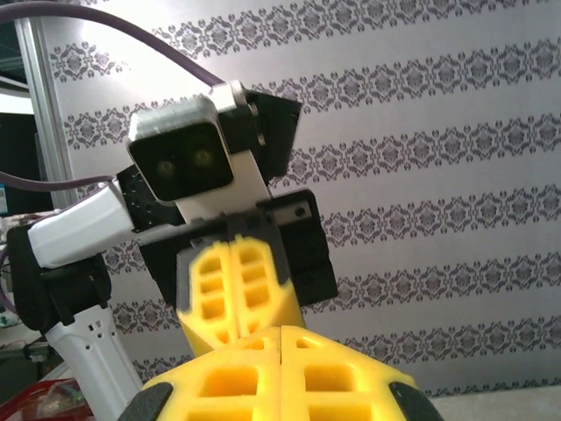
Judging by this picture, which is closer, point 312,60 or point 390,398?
point 390,398

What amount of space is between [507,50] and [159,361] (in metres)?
0.940

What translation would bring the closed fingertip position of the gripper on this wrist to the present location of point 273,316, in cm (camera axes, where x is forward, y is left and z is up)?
(4.3, 0.3, -0.5)

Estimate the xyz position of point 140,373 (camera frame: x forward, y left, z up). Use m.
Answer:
(0.759, 0.311, -0.353)

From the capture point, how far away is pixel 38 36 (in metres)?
0.674

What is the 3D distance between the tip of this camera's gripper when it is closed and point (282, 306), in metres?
0.046

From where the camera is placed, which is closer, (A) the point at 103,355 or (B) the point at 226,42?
(A) the point at 103,355

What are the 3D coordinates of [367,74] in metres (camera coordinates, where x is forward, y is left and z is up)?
(0.657, -0.166, 0.266)

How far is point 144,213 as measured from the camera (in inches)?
11.86

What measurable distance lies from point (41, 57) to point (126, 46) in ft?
0.562

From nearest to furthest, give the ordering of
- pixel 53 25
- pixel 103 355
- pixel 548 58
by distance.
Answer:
pixel 103 355, pixel 548 58, pixel 53 25

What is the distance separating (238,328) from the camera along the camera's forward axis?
0.448 feet

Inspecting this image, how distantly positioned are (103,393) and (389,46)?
719 millimetres

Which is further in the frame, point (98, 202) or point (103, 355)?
point (103, 355)

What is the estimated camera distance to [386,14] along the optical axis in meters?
0.641

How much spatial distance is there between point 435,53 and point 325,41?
208 mm

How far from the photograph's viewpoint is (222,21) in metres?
0.658

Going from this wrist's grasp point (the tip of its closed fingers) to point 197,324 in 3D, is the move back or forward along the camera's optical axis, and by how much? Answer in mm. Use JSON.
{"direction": "forward", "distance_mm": 46}

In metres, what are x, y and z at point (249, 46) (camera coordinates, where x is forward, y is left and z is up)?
(0.661, 0.060, 0.324)

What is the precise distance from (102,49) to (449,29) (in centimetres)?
67.2

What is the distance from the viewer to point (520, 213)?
2.216 feet

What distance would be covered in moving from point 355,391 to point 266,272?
8.7cm

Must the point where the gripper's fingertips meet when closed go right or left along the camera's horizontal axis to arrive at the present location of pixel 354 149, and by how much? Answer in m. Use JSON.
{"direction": "right", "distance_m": 0.144}

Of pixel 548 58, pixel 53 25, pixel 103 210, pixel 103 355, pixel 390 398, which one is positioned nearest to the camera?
pixel 390 398

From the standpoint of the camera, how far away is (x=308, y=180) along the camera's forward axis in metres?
0.689

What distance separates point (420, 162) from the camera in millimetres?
673

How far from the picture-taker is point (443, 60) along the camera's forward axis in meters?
0.646
